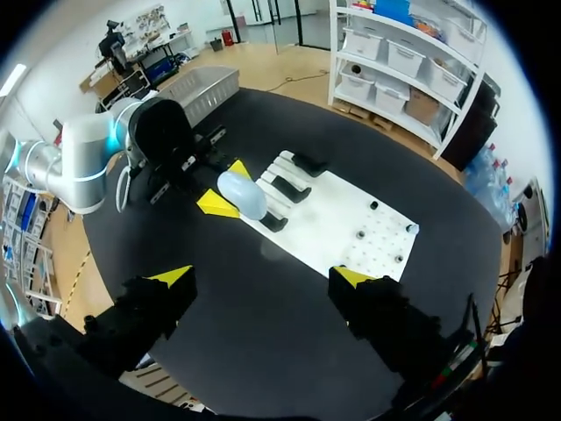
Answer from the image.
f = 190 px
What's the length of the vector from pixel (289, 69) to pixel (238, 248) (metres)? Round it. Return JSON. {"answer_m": 2.49}
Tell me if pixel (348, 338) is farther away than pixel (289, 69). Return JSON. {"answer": false}
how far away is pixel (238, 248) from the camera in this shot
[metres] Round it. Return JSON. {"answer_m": 0.29}
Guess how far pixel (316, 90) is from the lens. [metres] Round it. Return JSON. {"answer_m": 1.66}
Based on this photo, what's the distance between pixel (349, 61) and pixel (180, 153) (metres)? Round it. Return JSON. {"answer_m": 1.59}
